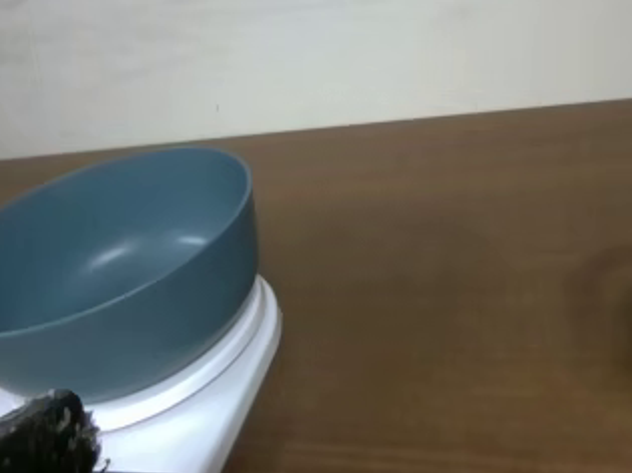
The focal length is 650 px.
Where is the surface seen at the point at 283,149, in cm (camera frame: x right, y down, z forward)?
(-2.9, -8.5, 63.8)

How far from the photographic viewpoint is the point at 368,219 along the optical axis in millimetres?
489

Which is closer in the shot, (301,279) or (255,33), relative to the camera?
(301,279)

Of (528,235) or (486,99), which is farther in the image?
(486,99)

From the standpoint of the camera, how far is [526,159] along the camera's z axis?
0.506 metres

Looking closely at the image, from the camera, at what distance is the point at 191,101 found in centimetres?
69.1

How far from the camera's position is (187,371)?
33.4 centimetres

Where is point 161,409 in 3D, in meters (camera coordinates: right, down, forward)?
(-0.073, 0.083, 0.333)

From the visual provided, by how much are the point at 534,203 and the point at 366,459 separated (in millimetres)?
231

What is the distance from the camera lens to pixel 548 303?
0.361m

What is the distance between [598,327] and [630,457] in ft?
0.272

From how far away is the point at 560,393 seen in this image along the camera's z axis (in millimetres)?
307

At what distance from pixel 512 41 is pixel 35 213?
1.321ft

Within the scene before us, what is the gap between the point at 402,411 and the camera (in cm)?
32.7

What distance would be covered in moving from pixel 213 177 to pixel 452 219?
6.70 inches

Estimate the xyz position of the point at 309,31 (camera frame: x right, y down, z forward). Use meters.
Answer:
(-0.005, -0.194, 0.609)

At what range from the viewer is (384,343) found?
37.2cm

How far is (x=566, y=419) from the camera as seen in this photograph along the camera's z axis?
294mm

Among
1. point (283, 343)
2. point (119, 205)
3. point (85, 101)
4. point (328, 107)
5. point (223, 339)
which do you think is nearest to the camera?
point (223, 339)

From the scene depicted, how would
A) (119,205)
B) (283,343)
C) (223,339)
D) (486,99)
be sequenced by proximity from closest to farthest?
(223,339) < (283,343) < (119,205) < (486,99)

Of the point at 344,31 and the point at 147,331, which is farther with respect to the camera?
the point at 344,31

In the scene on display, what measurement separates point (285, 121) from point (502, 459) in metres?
0.456

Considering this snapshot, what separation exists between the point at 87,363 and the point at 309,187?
0.957 ft
